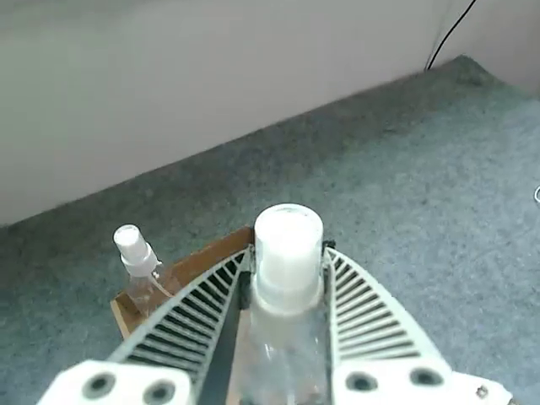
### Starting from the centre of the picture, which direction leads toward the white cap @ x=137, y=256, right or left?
left

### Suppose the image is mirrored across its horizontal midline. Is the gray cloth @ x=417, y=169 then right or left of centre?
right

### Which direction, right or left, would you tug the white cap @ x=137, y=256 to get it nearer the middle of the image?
right

